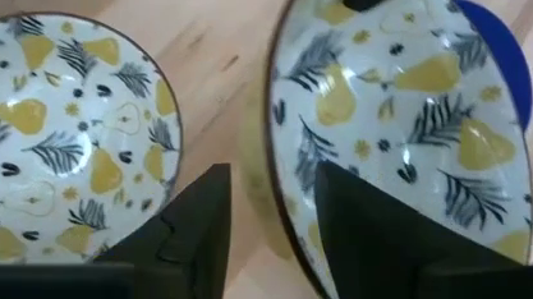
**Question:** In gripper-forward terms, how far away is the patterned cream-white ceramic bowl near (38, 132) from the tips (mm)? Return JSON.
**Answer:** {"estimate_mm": 116}

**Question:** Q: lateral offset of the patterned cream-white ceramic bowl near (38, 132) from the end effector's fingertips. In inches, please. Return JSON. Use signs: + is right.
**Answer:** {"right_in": -5}

